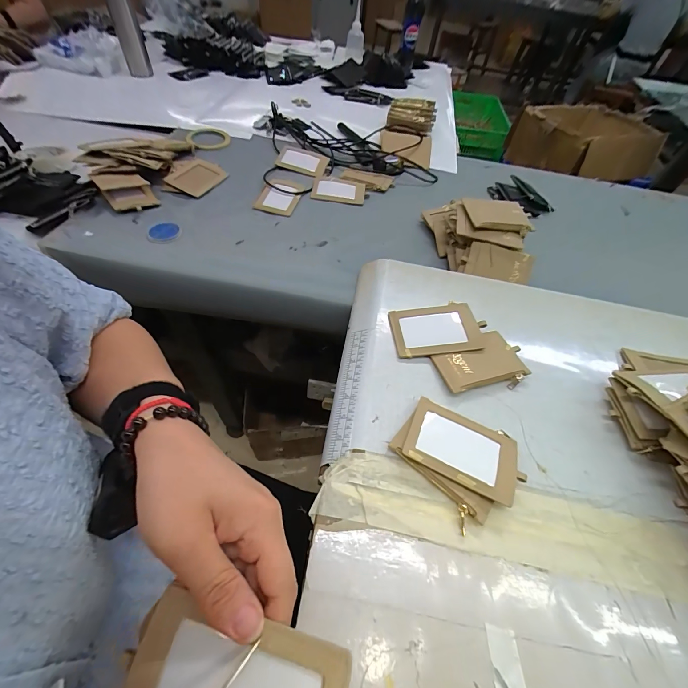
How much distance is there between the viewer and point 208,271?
0.511 metres

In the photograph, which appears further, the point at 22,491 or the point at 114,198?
the point at 114,198

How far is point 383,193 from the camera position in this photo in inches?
28.10

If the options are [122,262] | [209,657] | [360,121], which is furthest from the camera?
[360,121]

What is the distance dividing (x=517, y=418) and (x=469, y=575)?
17.6 centimetres

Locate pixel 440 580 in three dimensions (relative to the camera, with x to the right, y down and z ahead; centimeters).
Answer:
(8.4, 20.7, 28.2)

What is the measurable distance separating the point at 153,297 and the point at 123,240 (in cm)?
10.2

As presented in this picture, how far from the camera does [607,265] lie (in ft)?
2.453

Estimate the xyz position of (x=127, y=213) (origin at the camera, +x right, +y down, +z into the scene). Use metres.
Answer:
(-0.368, -0.221, 0.551)

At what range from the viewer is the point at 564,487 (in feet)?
1.104

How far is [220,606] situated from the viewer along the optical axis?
0.522 ft

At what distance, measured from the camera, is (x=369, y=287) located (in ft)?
1.669

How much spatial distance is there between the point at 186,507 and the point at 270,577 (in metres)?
0.059

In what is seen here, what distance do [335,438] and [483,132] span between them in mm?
2181

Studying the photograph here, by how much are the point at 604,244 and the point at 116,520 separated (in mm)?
992

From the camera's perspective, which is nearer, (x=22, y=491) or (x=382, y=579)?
(x=22, y=491)

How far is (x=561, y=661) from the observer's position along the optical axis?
25.6 cm

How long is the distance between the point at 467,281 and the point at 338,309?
0.204m

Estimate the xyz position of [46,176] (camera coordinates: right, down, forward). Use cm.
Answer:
(-54.8, -30.9, 59.6)

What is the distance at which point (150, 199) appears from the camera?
56.9 cm

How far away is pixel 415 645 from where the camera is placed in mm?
257

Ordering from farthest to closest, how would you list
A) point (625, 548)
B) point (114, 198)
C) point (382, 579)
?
1. point (114, 198)
2. point (625, 548)
3. point (382, 579)

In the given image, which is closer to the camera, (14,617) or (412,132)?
(14,617)
